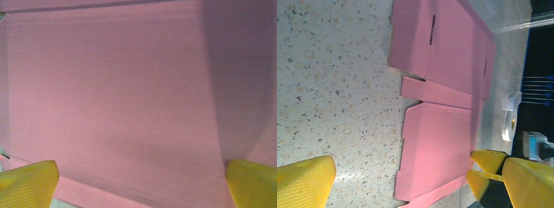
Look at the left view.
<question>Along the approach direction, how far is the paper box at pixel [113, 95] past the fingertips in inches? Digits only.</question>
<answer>1.7</answer>
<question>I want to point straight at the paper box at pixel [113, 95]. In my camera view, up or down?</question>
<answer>up</answer>
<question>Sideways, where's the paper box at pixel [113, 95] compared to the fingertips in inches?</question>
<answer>left: 0.8</answer>
